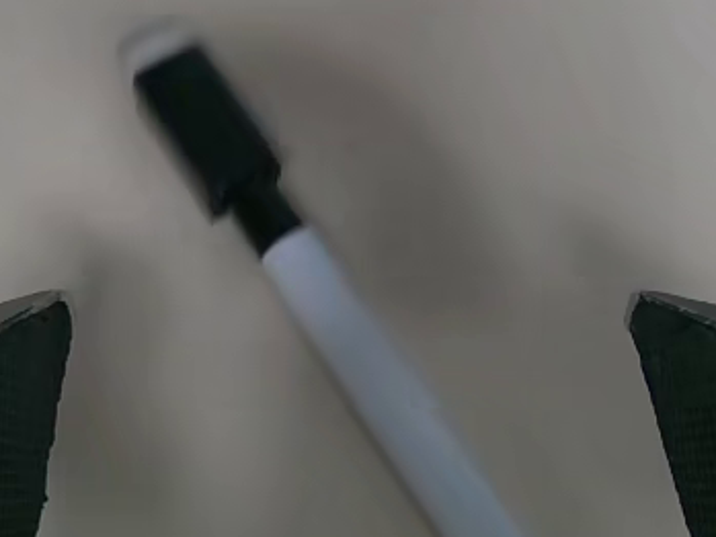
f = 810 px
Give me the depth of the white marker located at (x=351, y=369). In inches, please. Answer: That's 4.5 inches.
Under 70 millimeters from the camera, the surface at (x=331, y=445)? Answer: no
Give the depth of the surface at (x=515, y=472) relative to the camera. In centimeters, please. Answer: Around 11.3 centimeters.
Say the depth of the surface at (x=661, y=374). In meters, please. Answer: Close to 0.096 meters.
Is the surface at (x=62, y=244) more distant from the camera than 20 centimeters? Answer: no
